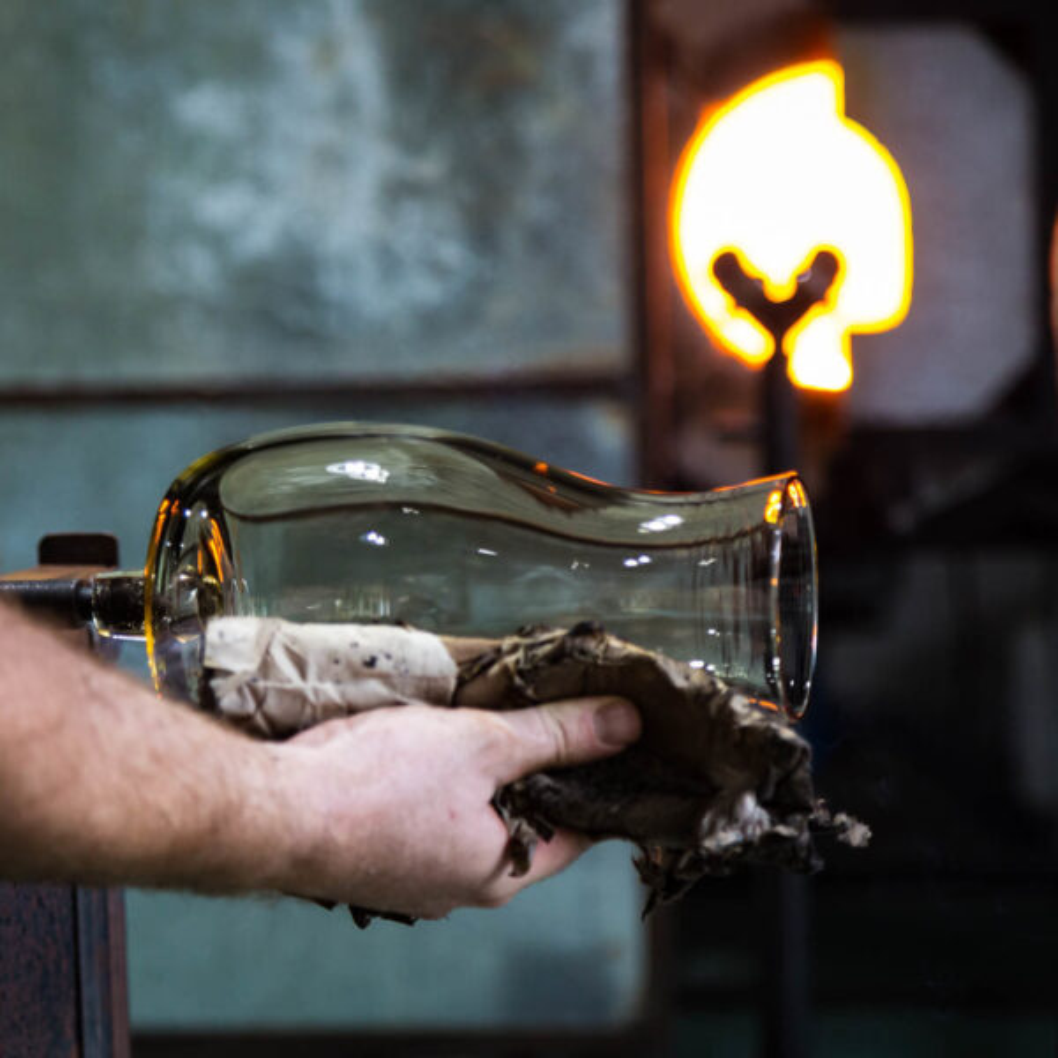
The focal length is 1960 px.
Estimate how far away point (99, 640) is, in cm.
88.7
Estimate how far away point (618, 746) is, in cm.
80.7
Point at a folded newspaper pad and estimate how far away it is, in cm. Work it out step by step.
Pixel: (642, 792)
Edge pixels: (208, 639), (864, 829)
Span in pixels = sqrt((864 - 208)^2 + (829 - 639)^2) = 683 px
True span ≈ 27.9 cm
Distance from the camera = focal length * true span / span in pixels = 1960 * 27.9 / 683 = 80.1 cm
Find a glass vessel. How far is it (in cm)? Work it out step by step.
Pixel: (475, 551)
Edge pixels: (157, 529), (813, 577)
Span in pixels = sqrt((813 - 157)^2 + (577 - 529)^2) = 658 px
True span ≈ 28.6 cm
Distance from the camera = focal length * true span / span in pixels = 1960 * 28.6 / 658 = 85.2 cm
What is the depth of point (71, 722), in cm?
68.7
